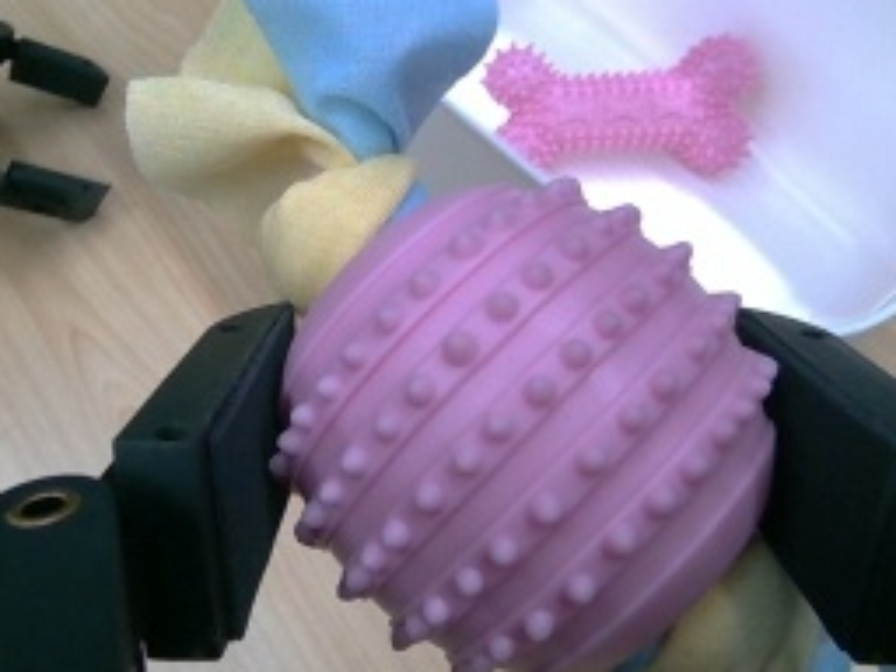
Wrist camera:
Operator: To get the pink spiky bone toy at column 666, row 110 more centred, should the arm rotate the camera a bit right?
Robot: yes
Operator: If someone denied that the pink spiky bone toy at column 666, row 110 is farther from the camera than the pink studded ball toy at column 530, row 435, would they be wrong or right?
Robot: wrong
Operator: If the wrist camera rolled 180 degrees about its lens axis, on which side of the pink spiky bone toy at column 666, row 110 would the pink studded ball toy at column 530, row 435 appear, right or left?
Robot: right
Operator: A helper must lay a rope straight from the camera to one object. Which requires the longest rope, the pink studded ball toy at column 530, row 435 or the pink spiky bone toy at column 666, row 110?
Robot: the pink spiky bone toy
